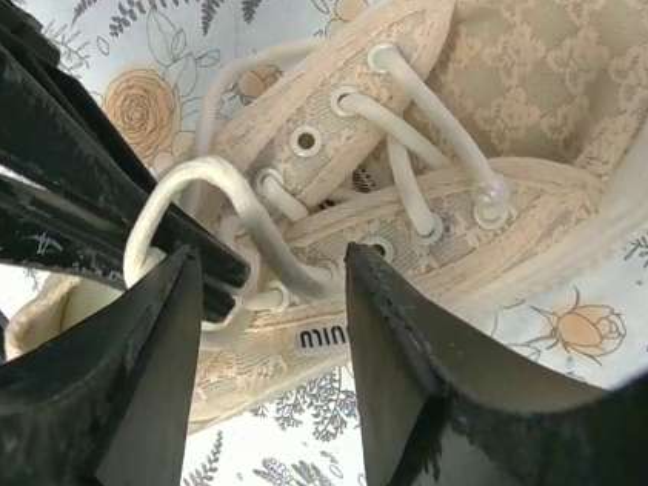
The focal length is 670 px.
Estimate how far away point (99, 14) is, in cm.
28.7
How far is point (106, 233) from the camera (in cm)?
14.7
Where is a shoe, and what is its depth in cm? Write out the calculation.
Location: (548, 73)
Edges: (376, 2), (534, 293)
Span in pixels = √((534 - 376)² + (293 - 2)²) = 331 px
Actual span ≈ 9.1 cm
Distance from the camera = focal length · actual span / span in pixels = 670 · 9.1 / 331 = 18.4 cm
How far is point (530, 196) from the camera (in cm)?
16.8
